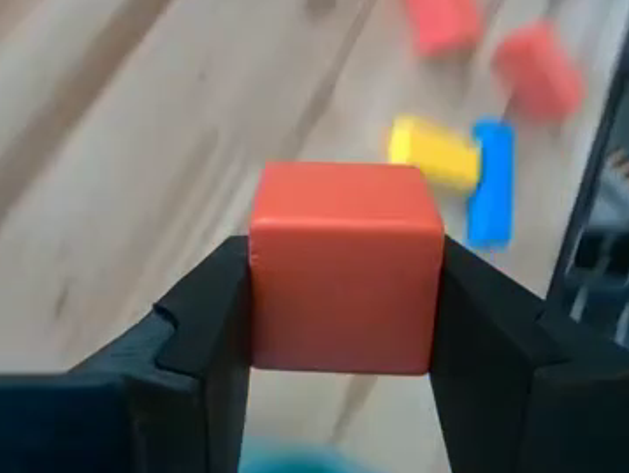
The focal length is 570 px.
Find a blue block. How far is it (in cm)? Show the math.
Pixel: (492, 199)
Edges: (488, 249), (495, 121)
Span in pixels = sqrt((495 - 488)^2 + (249 - 121)^2) = 128 px
Physical span: about 8.2 cm
Depth = focal length * physical span / span in pixels = 570 * 8.2 / 128 = 36.5 cm
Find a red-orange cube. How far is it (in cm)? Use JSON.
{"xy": [347, 225], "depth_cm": 8.9}
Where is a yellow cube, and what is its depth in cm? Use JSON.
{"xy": [429, 146], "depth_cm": 33.5}
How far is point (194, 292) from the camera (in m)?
0.079
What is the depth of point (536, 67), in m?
0.379
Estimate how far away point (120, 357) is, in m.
0.062
